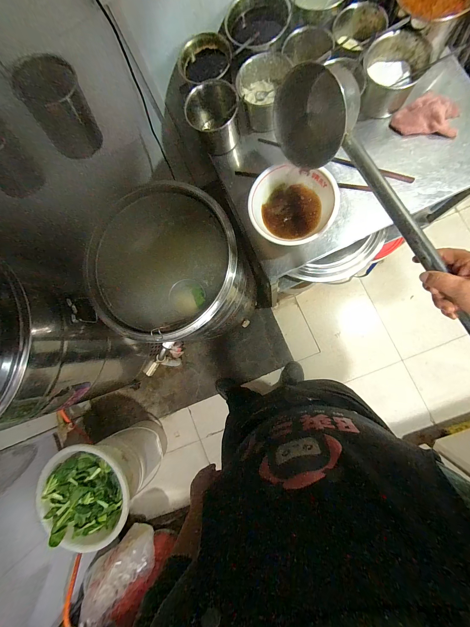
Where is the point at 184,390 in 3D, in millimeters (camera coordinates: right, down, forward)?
(-302, 456, 1453)

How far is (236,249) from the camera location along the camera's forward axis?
2.263 ft

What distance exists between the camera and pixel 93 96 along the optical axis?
665 mm

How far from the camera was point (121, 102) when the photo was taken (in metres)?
0.724

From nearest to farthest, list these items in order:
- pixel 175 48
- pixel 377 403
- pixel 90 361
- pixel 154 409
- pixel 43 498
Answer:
1. pixel 175 48
2. pixel 90 361
3. pixel 43 498
4. pixel 377 403
5. pixel 154 409

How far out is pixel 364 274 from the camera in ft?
4.113

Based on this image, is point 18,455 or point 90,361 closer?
point 90,361

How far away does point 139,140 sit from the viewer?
0.849m

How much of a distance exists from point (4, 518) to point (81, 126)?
1.279 meters

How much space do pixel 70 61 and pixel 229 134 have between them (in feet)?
1.325

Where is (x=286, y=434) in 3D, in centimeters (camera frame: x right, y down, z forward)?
(7.0, 16.5, 33.3)

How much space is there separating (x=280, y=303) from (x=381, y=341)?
0.566 meters

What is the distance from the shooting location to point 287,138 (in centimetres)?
52.3

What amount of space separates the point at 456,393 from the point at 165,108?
1.742 meters

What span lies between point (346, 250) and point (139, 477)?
1295mm

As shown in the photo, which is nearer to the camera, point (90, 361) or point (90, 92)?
point (90, 92)

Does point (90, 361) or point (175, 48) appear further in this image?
point (90, 361)

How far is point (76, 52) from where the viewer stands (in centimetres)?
57.8

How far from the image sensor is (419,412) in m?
1.248

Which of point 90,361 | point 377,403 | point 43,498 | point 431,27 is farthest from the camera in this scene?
point 377,403

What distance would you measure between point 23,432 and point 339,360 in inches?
58.84

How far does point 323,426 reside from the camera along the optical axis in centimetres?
32.7

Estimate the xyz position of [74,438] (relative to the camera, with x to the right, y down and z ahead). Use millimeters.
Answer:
(-818, 636, 1243)
